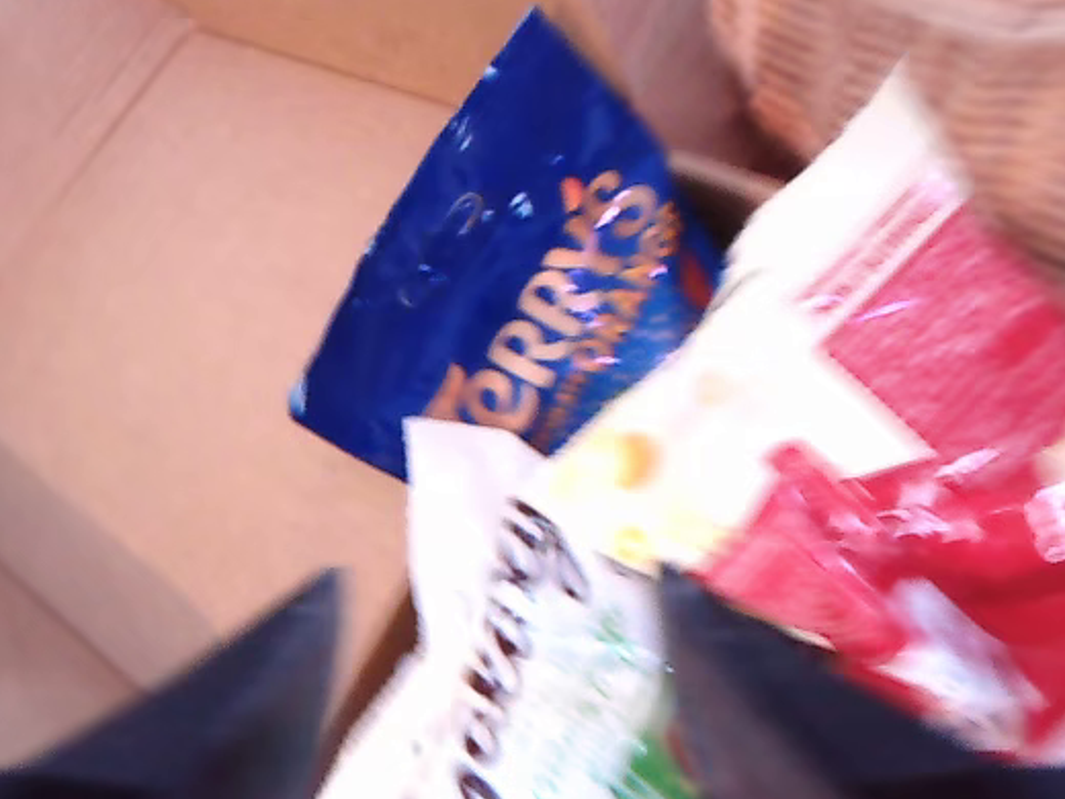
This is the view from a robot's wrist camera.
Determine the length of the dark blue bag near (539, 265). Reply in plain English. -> It measures roughly 10.4 cm.
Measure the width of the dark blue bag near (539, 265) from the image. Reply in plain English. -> Probably around 7.0 cm.
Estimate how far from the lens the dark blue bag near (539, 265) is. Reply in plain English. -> Close to 22.1 cm.
